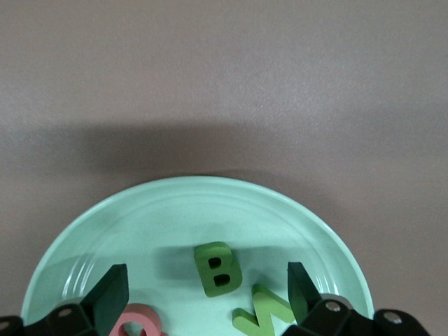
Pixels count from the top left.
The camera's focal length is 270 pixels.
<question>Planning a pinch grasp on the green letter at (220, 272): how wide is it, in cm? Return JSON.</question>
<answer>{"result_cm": 2.2}</answer>
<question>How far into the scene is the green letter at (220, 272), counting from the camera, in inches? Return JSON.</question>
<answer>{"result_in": 6.3}</answer>
